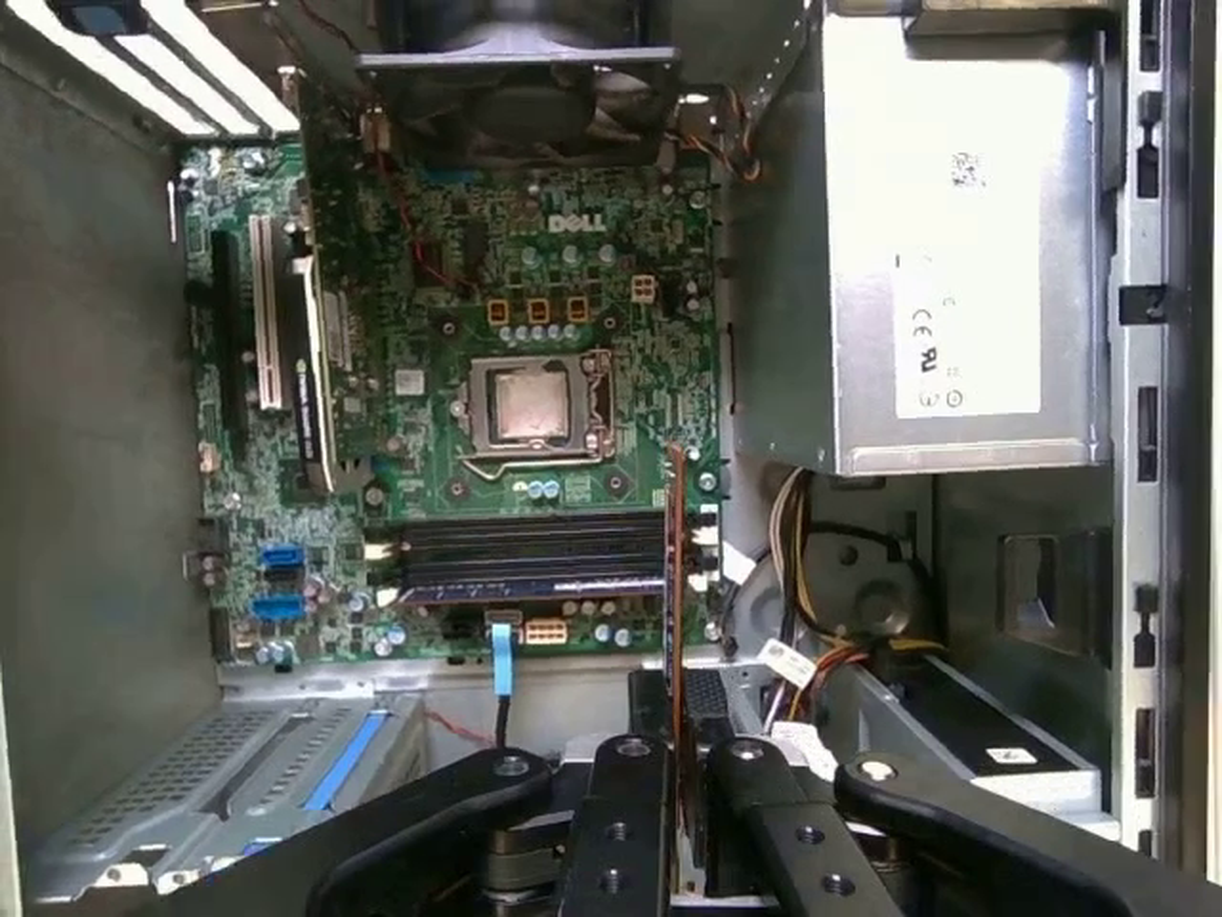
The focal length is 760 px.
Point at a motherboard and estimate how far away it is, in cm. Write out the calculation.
Location: (455, 367)
Endpoints: (196, 391), (716, 378)
Span in the image = sqrt((716 - 196)**2 + (391 - 378)**2) = 520 px
True span ~ 24.3 cm
Distance = focal length * true span / span in the image = 760 * 24.3 / 520 = 35.5 cm
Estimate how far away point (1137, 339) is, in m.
0.207
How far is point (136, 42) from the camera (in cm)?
25.6
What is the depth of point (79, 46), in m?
0.259
